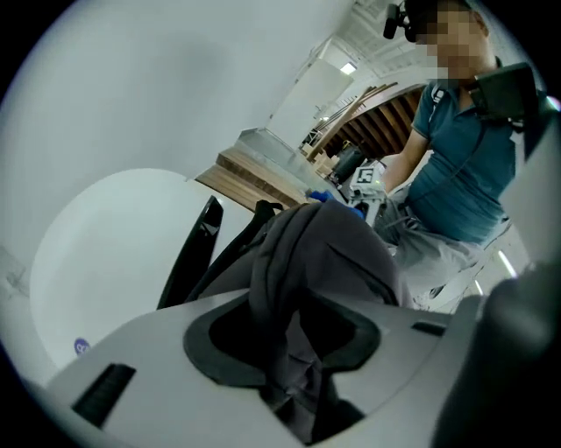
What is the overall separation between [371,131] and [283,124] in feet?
5.653

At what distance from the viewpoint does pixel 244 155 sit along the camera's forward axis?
3.997 ft

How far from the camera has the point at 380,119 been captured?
1649 mm

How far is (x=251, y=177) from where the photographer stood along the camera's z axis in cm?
114.5

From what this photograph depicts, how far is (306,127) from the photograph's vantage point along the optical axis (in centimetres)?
196.4

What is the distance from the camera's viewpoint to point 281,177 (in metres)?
1.362

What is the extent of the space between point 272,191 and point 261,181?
131 millimetres

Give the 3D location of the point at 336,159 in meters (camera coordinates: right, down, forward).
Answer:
(1.046, -1.191, 2.149)

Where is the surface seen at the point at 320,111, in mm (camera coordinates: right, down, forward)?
(696, -1892, 1747)

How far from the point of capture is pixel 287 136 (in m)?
2.087

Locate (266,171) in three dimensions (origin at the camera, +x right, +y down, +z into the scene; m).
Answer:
(-0.124, -0.545, 1.271)

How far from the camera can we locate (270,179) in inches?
47.94

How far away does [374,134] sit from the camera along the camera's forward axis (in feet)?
6.491

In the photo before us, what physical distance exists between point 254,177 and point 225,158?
0.304 m

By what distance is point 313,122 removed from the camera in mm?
1908
